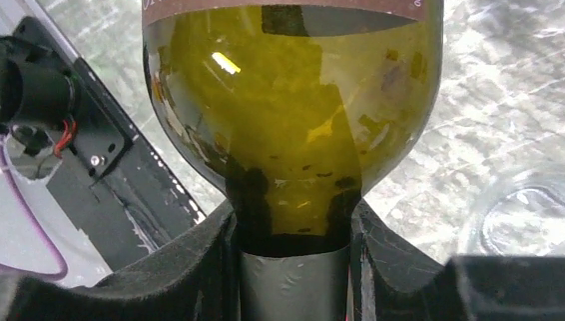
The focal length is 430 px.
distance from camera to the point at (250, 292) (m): 0.109
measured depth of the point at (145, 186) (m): 0.440
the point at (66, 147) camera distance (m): 0.471
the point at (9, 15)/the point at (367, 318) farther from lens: point at (9, 15)
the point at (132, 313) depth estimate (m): 0.052
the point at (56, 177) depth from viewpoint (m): 0.484
